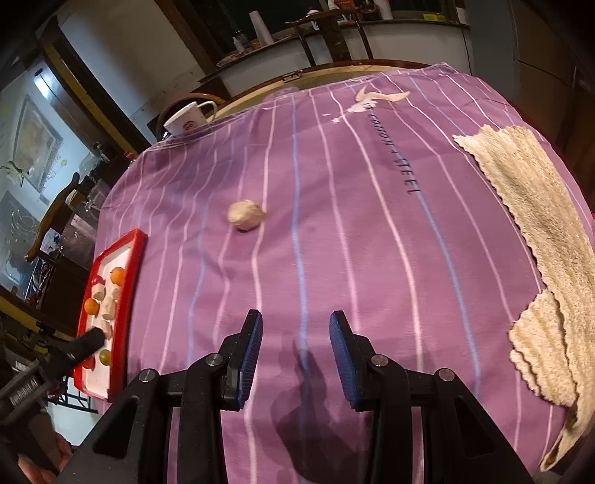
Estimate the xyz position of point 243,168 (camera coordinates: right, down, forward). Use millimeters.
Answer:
(-77, -134, 325)

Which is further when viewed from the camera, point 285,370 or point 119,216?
point 119,216

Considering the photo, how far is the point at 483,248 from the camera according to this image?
15.0 cm

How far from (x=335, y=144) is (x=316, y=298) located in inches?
8.35

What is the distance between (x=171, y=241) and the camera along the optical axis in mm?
309

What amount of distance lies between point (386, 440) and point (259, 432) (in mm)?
148

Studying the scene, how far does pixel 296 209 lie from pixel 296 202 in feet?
0.038

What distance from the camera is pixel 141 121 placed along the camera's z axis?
55.01 inches

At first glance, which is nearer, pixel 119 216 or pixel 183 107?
pixel 119 216

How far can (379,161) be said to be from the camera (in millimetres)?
230

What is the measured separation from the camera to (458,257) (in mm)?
157

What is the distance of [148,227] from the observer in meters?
0.366

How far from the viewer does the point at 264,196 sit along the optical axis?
0.279 metres

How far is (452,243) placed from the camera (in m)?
0.165

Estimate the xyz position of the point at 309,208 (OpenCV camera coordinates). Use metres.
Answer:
(0.017, -0.052, 0.241)

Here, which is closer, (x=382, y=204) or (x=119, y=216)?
(x=382, y=204)

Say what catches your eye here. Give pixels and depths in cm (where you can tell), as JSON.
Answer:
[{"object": "red-rimmed white tray", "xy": [124, 316], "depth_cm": 25.9}, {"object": "white mug", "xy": [188, 118], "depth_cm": 42.9}, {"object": "beige towel", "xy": [539, 231]}]

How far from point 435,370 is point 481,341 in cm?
4.4
